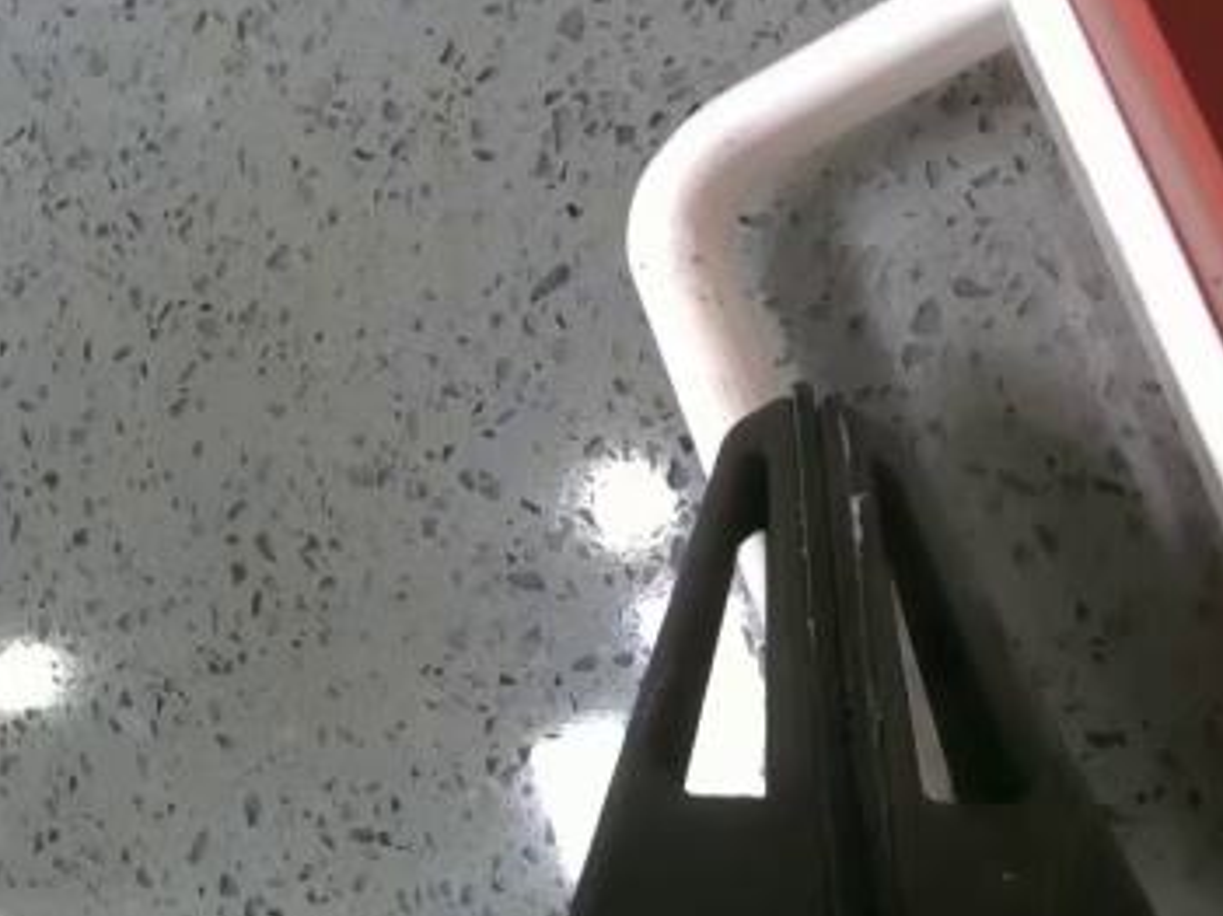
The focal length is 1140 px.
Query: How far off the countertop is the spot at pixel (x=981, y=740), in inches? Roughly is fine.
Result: 3 inches
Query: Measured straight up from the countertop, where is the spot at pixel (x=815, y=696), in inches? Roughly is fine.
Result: 3 inches
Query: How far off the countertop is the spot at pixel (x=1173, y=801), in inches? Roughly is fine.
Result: 0 inches
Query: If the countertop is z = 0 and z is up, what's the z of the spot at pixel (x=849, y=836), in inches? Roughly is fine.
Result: 3 inches
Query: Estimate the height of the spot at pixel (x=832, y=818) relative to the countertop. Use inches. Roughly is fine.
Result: 3 inches
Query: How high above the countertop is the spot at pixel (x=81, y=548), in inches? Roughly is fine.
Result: 0 inches
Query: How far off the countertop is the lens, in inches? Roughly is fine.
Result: 6 inches
